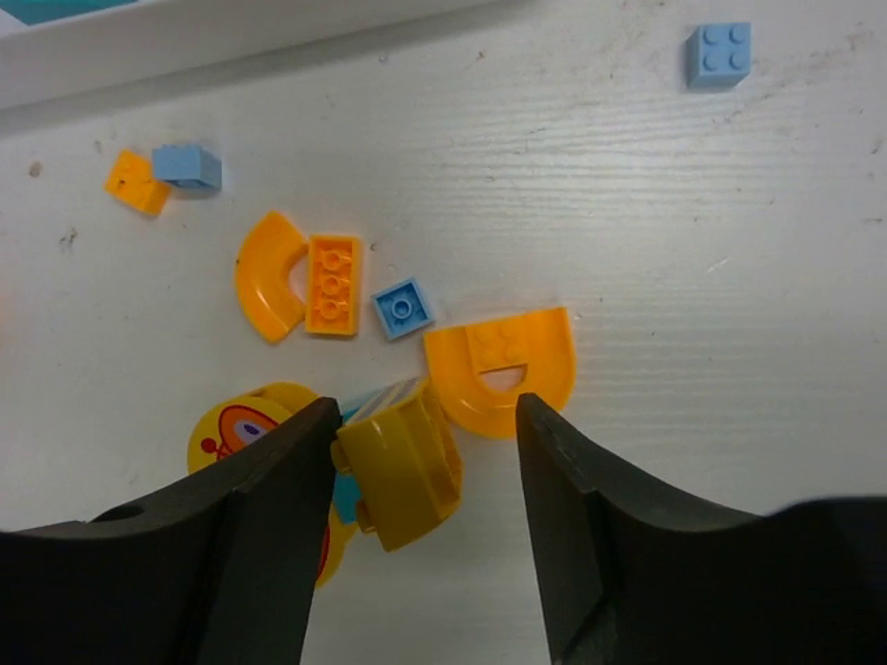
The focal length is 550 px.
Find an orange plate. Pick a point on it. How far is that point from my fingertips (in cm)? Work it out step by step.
Where the fingertips would meet: pixel (426, 407), depth ≈ 14.9 cm
Orange plate: pixel (333, 284), depth ≈ 18.3 cm
Ahead = object depth - fingertip depth = 18.3 - 14.9 = 3.4 cm
Right of the fingertips ≈ -3.2 cm
Down from the fingertips ≈ -3.6 cm
Total distance = sqrt(ahead^2 + right^2 + down^2) = sqrt(3.4^2 + (-3.2)^2 + (-3.6)^2) = 5.9 cm
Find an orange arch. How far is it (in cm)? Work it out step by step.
Position in the image: (499, 367)
Edges: (493, 318), (514, 427)
Apparent span = sqrt((514 - 493)^2 + (427 - 318)^2) = 111 px
Real span ≈ 3.7 cm
Depth = focal length * real span / apparent span = 550 * 3.7 / 111 = 18.3 cm
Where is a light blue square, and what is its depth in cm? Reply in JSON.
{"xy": [721, 56], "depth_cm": 17.1}
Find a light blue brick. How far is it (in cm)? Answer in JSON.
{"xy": [186, 166], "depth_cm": 17.4}
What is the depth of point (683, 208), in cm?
18.2
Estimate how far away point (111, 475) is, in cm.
19.8
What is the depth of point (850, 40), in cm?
17.7
